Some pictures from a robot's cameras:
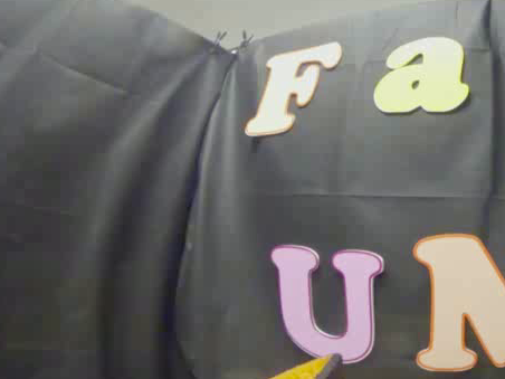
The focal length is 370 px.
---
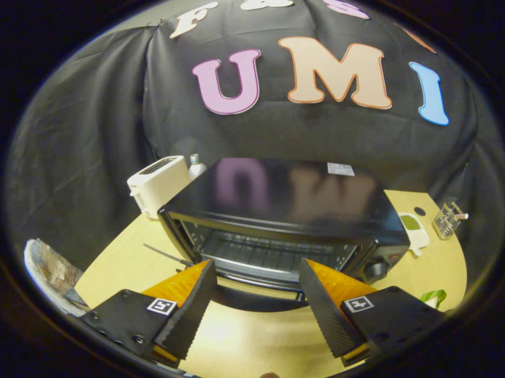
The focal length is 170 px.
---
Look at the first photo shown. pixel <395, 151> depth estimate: 74cm
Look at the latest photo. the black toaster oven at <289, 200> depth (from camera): 22cm
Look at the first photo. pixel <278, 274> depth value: 86cm
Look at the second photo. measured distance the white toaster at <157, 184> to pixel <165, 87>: 55cm
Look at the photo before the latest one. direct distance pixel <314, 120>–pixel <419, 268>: 50cm
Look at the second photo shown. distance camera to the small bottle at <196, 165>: 49cm
